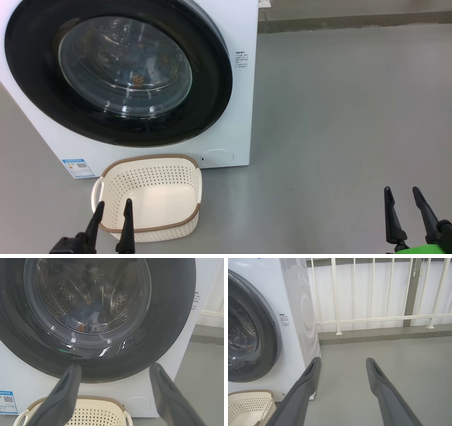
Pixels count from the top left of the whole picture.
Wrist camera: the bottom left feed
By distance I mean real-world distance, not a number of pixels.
1. What's the length of the vector from pixel <195, 373> to pixel <109, 267>? Reply in plain English.
Somewhere around 80.9 cm.
2. How far away from the viewer does pixel <100, 340> sit? Reply in plain English.
48.4 cm.
3. Check: pixel <37, 343> nearer than 87 cm to camera?
yes
4. Along the viewing direction, how far away is pixel <110, 415>? Reply in plain English.
I'd say 54.9 cm.
5. I want the depth gap: how far behind pixel <109, 267> is pixel <211, 403>? Reply in plain English.
Roughly 34.3 cm farther from the camera.
6. Please report the distance between the lens and pixel <138, 288>. Reply in plain English.
41.3 cm, roughly.
